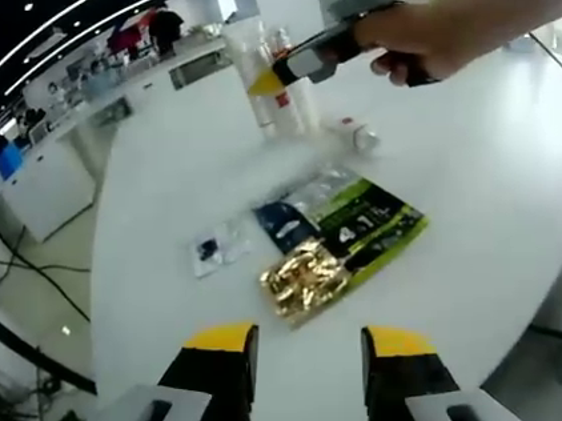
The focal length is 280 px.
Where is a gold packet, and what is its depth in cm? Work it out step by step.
Pixel: (308, 277)
Edges: (275, 304), (335, 257)
Span in the image = sqrt((335 - 275)^2 + (304 - 257)^2) = 76 px
Actual span: about 6.1 cm
Depth = focal length * actual span / span in the image = 280 * 6.1 / 76 = 22.5 cm
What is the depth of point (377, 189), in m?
0.278
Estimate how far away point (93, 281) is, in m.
0.269
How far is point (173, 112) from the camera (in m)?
0.710
